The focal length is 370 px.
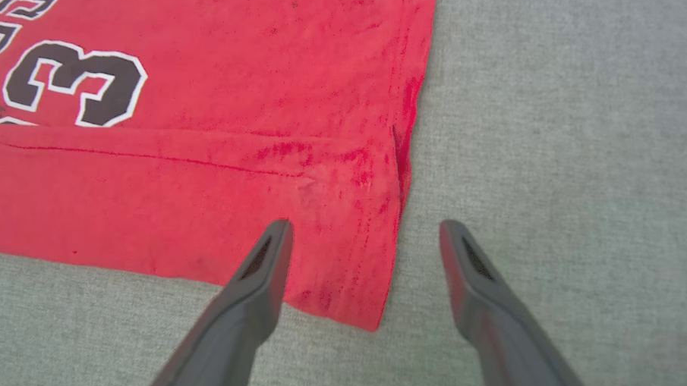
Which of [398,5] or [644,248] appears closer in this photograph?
[644,248]

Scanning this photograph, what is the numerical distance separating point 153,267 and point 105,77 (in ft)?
0.357

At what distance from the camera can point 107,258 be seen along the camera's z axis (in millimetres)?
172

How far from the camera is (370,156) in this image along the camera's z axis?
165mm

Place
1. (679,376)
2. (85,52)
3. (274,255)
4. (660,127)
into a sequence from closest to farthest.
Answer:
(274,255)
(679,376)
(660,127)
(85,52)

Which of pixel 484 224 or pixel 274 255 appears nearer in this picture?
pixel 274 255

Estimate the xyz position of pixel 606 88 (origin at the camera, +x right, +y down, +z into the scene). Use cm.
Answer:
(12.7, -5.1, 17.3)

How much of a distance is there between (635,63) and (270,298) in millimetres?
205

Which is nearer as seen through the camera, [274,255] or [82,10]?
[274,255]

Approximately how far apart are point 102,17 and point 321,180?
172 millimetres

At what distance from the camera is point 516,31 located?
0.618 feet

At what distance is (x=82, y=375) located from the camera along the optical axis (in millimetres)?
164

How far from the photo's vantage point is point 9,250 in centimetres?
18.1

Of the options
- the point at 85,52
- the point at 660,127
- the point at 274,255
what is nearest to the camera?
the point at 274,255

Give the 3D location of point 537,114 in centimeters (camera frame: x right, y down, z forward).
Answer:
(9.1, -3.7, 17.2)

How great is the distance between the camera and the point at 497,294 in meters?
0.077

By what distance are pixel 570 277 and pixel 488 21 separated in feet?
0.437

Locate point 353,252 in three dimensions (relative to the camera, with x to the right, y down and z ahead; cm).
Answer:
(0.4, 2.5, 15.5)

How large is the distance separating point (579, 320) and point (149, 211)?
191 millimetres

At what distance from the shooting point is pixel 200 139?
0.581 ft

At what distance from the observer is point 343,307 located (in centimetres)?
15.2

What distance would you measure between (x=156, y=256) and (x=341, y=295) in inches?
3.36

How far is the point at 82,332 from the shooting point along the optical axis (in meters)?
0.169
